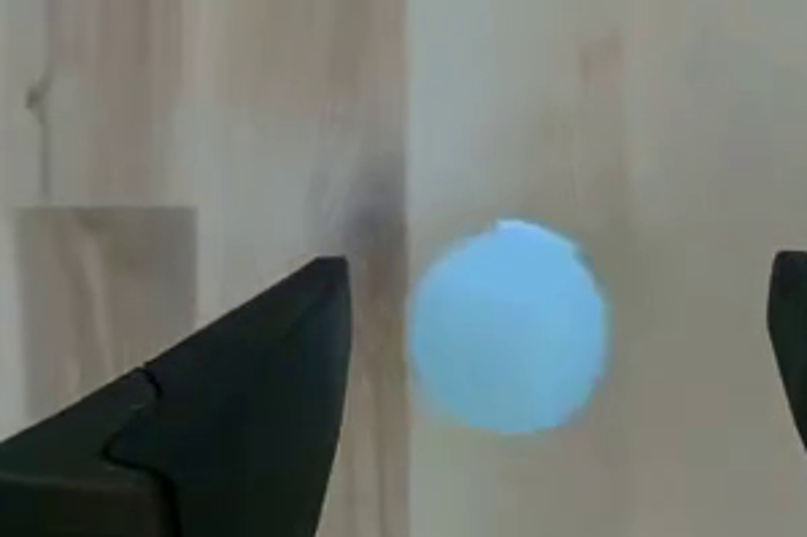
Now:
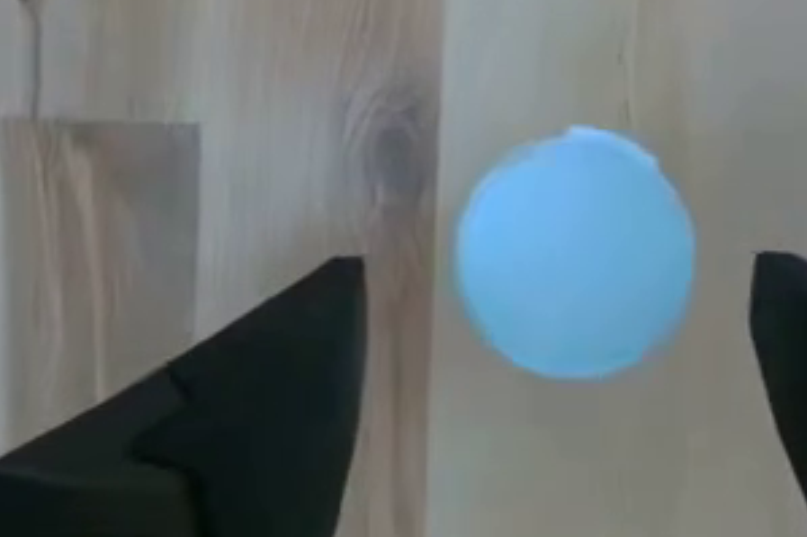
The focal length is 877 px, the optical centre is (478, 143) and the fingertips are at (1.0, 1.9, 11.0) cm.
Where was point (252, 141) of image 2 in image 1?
[241, 219]
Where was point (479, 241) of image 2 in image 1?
[427, 323]
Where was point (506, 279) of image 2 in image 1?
[458, 350]
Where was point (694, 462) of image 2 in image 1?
[646, 498]
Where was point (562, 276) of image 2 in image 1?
[498, 352]
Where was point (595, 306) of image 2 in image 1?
[526, 377]
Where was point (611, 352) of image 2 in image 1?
[550, 412]
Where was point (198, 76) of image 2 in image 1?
[190, 166]
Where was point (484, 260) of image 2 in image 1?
[432, 339]
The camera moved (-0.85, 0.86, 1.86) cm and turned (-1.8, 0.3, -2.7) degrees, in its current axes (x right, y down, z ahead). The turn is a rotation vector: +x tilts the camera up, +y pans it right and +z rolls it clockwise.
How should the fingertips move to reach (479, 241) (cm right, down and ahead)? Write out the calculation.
Match in image 1: (427, 323)
Lens distortion: small
With the camera's turn undone = (427, 323) rotated by (1.8, -0.3, 2.7) degrees = (415, 292)
Disparity in x = 415 - 479 = -64 px
Pixels from centre = 415 - 478 = -63 px
Depth = (focal length × move right - pixels from centre × move ahead) / disparity = (877 × (-0.85) - (-63) × 1.86) / (-64) = (-745.45 - (-117.18)) / (-64) = -628.27 / (-64) = 9.8 cm
Right of the camera = (x - centre x) × depth / focal length = (479 - 478) × 9.8 / 877 = 0.0 cm
Down from the camera = (y - centre y) × depth / focal length = (241 - 143) × 9.8 / 877 = 1.1 cm
From the fingertips = (right, down, depth) - fingertips = (0.0, 1.1, 9.8) - (1.0, 1.9, 11.0) = (-1.0, -0.8, -1.2) cm
Would closing now pinch that exact spot? maybe
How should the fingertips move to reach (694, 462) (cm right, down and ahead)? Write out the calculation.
Match in image 1: (646, 498)
Lens distortion: small
With the camera's turn undone = (646, 498) rotated by (1.8, -0.3, 2.7) degrees = (623, 473)
Disparity in x = 623 - 694 = -71 px
Pixels from centre = 623 - 478 = 145 px
Depth = (focal length × move right - pixels from centre × move ahead) / disparity = (877 × (-0.85) - 145 × 1.86) / (-71) = (-745.45 - 269.7) / (-71) = -1015.15 / (-71) = 14.3 cm
Right of the camera = (x - centre x) × depth / focal length = (694 - 478) × 14.3 / 877 = 3.5 cm
Down from the camera = (y - centre y) × depth / focal length = (462 - 143) × 14.3 / 877 = 5.2 cm
From the fingertips = (right, down, depth) - fingertips = (3.5, 5.2, 14.3) - (1.0, 1.9, 11.0) = (2.5, 3.3, 3.3) cm
Would closing now pinch that exact spot? no
